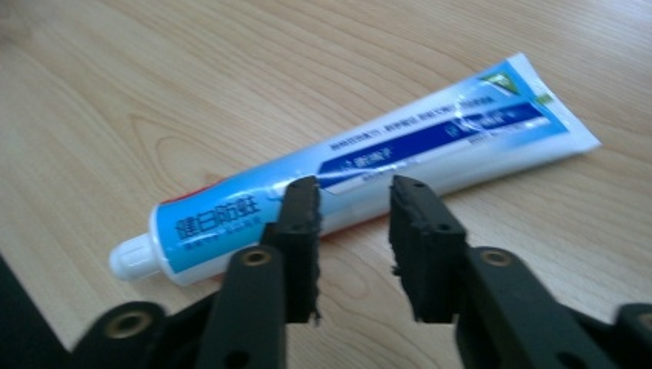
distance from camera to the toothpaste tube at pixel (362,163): 13 cm.
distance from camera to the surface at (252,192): 13 cm.
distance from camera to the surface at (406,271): 9 cm.
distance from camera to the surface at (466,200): 15 cm.
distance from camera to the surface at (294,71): 20 cm.
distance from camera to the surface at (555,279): 13 cm.
